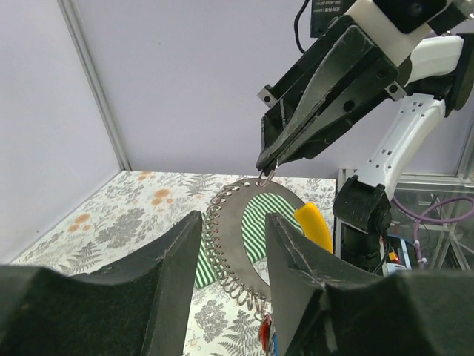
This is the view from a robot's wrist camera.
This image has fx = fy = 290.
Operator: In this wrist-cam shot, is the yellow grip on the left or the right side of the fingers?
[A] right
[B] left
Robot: A
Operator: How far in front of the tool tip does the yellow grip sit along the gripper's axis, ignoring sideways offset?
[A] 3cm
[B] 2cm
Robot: A
